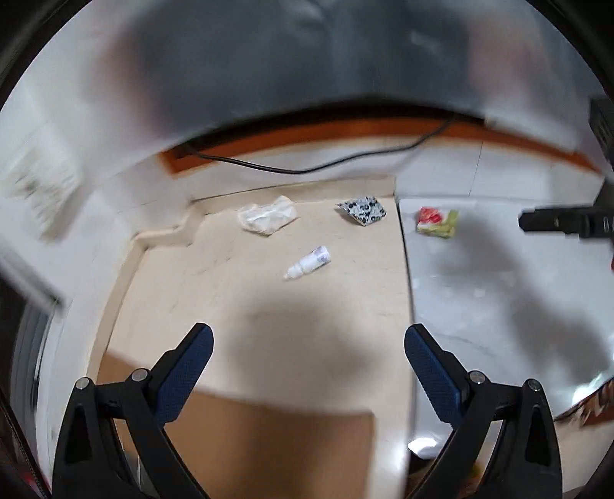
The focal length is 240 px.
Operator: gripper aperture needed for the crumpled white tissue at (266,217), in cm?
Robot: 4.9 centimetres
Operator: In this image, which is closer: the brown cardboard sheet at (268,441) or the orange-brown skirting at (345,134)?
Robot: The brown cardboard sheet
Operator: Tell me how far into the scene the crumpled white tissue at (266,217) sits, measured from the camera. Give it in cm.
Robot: 38.0 centimetres
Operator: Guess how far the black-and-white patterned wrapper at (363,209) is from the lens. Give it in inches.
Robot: 13.8 inches
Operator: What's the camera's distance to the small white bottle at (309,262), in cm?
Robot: 33.2 centimetres
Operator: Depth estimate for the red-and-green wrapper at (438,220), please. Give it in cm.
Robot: 31.0 centimetres
